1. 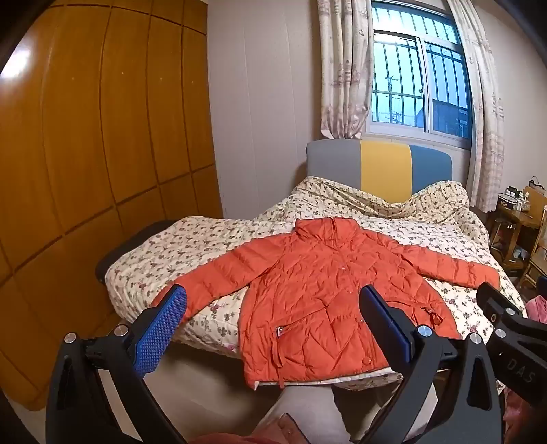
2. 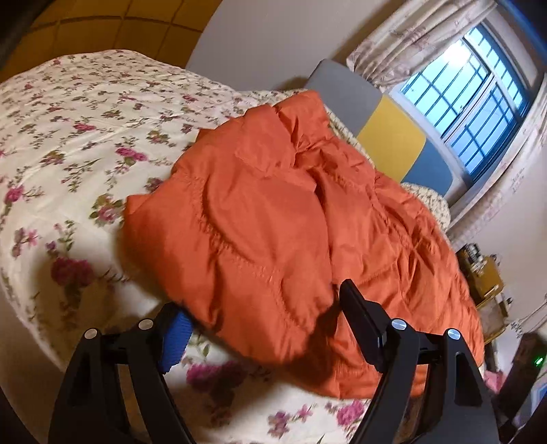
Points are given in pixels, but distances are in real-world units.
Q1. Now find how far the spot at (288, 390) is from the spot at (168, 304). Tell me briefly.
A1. Close to 93 mm.

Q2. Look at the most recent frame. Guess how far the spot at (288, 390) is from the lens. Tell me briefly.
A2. Close to 107 mm.

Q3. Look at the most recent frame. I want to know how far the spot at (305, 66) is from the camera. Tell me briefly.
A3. About 1079 mm from the camera.

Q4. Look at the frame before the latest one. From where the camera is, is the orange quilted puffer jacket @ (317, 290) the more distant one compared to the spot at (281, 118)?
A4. No.

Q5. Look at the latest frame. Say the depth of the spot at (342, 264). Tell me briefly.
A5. Maybe 121 mm.

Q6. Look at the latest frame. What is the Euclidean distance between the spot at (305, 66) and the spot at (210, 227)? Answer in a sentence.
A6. I'd say 1474 mm.

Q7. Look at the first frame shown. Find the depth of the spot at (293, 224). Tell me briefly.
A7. About 899 mm from the camera.

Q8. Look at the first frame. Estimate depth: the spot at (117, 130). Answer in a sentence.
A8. It's about 893 mm away.

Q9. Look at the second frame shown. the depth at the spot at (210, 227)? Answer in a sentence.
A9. The spot at (210, 227) sits about 93 mm away.

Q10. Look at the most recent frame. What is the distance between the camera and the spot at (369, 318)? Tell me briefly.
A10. About 79 mm from the camera.

